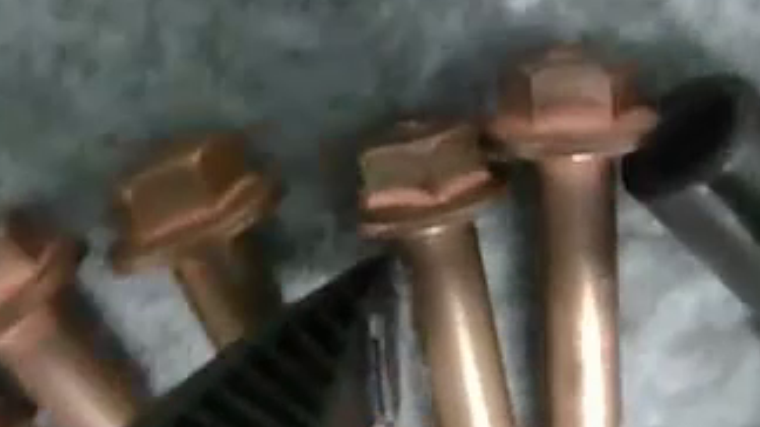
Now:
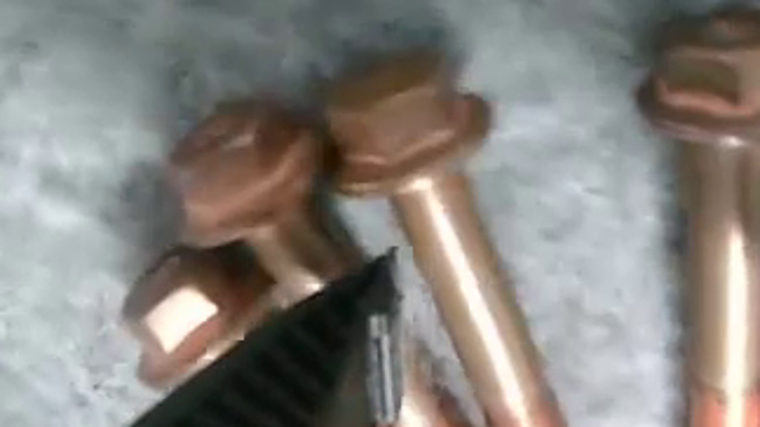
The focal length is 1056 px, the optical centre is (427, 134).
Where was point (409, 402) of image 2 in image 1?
out of view
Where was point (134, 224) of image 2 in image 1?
out of view
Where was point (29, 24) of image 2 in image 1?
out of view
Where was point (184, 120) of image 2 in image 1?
out of view
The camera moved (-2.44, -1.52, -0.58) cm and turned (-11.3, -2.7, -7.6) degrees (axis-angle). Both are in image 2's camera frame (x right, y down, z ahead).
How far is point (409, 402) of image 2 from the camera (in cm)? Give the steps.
In image 1: out of view, so can't triangulate
Estimated depth ≈ 13.1 cm
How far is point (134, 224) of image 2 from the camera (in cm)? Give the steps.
In image 1: out of view, so can't triangulate
Estimated depth ≈ 13.6 cm
